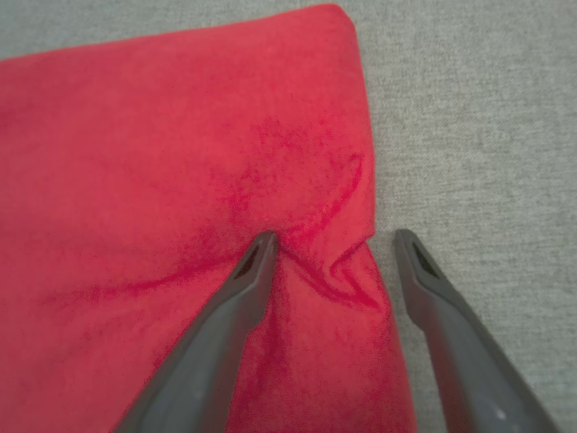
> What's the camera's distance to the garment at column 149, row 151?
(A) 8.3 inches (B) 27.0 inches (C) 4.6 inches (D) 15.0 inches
(C) 4.6 inches
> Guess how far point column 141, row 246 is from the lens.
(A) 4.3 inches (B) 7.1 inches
(A) 4.3 inches
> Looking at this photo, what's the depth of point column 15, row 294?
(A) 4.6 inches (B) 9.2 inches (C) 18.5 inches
(A) 4.6 inches
